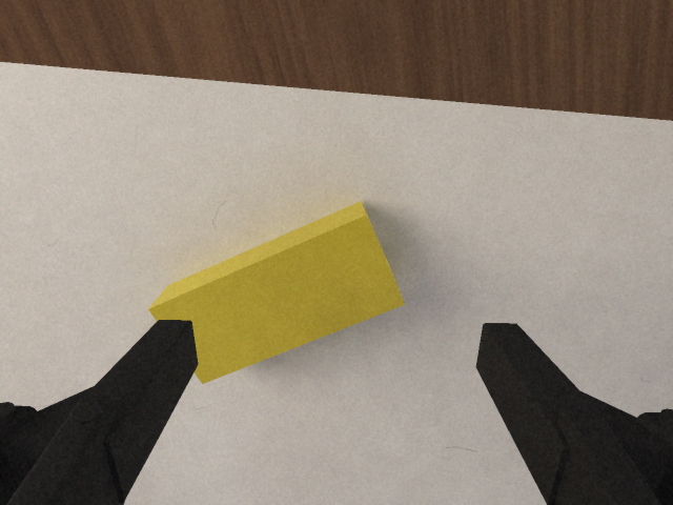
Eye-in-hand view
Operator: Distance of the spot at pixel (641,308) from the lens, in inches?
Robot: Maybe 6.8 inches.
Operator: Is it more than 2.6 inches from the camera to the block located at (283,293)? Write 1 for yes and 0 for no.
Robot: 1
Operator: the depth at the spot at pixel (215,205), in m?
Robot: Approximately 0.152 metres.
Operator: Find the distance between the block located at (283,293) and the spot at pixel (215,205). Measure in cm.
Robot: About 4.3 centimetres apart.
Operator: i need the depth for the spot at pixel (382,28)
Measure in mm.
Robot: The spot at pixel (382,28) sits about 131 millimetres away.
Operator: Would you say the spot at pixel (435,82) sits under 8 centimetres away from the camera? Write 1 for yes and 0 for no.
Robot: 0
